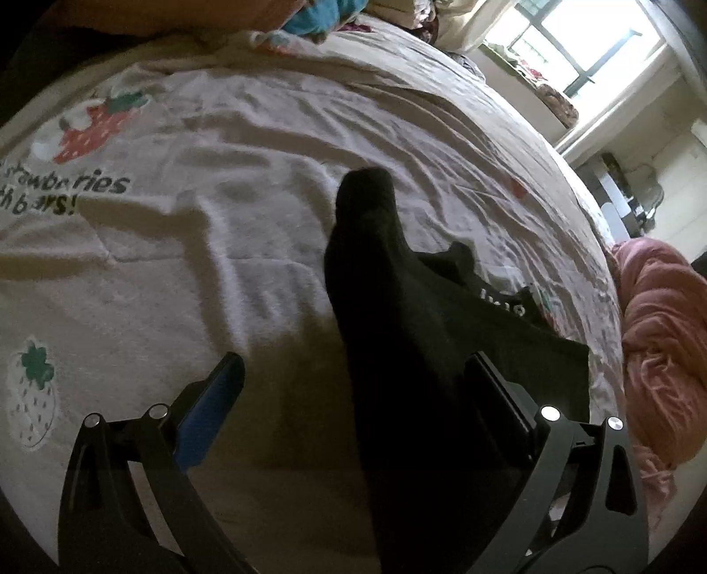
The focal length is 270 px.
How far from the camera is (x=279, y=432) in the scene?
0.440ft

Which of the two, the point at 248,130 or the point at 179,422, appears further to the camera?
the point at 248,130

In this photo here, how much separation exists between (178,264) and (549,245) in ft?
1.693

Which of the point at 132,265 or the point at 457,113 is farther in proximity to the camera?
the point at 457,113

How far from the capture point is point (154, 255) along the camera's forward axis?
0.138 m

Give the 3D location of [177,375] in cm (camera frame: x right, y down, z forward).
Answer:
(-9.7, 5.2, 12.2)

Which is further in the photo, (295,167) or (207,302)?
(295,167)

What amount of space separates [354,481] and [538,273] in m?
0.364

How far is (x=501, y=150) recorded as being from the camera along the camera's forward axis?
49.7cm

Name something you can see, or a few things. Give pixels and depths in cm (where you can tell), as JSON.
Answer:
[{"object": "black sock", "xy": [376, 247]}, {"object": "white strawberry-print bed sheet", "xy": [199, 221], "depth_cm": 15.3}, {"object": "pink blanket", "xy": [663, 327]}]

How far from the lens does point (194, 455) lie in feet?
0.203

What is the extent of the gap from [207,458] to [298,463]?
53 millimetres

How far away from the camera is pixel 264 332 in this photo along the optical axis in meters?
0.155

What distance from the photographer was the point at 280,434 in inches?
5.27

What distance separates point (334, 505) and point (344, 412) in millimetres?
64

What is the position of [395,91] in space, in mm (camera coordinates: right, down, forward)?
(64, -283, 330)

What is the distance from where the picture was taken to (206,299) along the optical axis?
0.476ft

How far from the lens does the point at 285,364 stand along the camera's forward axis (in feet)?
0.504
